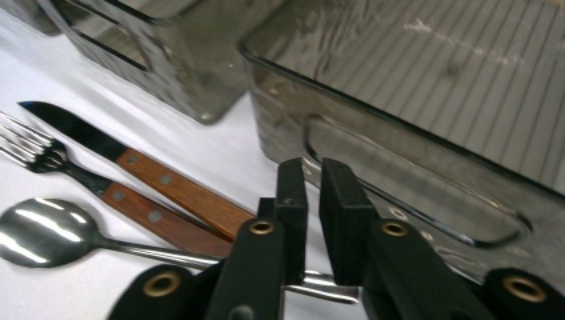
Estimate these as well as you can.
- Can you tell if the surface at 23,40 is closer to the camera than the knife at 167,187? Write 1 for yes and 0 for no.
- 0
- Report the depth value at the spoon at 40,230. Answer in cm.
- approximately 15.0 centimeters
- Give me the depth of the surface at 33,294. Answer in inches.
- approximately 5.7 inches
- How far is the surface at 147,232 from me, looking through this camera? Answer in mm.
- approximately 156 millimeters
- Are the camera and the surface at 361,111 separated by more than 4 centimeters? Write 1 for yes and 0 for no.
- 1
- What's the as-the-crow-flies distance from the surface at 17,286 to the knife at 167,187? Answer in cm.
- approximately 8.8 centimeters
